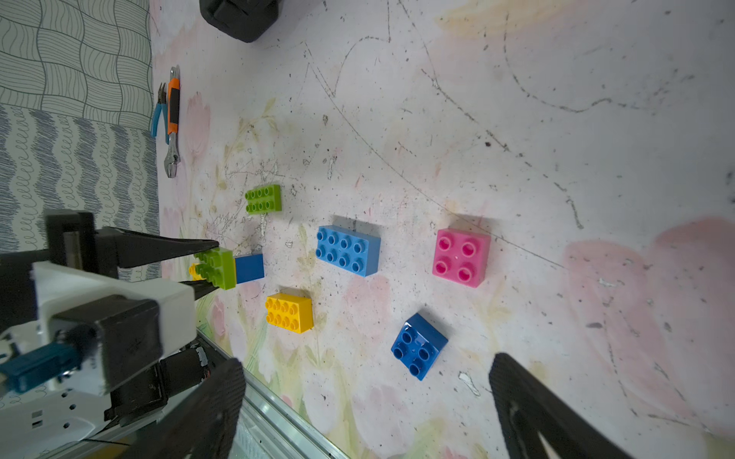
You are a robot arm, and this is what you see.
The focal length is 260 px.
Prompt: Need depth of the surface at (135, 251) from the camera. Use millimetres. No need to be exact.
Response: Estimated at 182 millimeters.

Prompt: I need to know which is nearer the camera, the surface at (455, 28) or the surface at (601, 395).
Response: The surface at (601, 395) is closest.

Prompt: Work out how far the surface at (553, 335) is from the camera's viewpoint. Use millimetres. No need to be exact.
Response: Roughly 162 millimeters from the viewpoint.

Prompt: Which one is closer to the lens, the surface at (445, 21) or the surface at (666, 95), in this image?
Response: It's the surface at (666, 95).

Prompt: Compute the depth of the surface at (597, 378) in camera coordinates. Use millimetres. No need to be exact.
Response: Close to 150 millimeters.

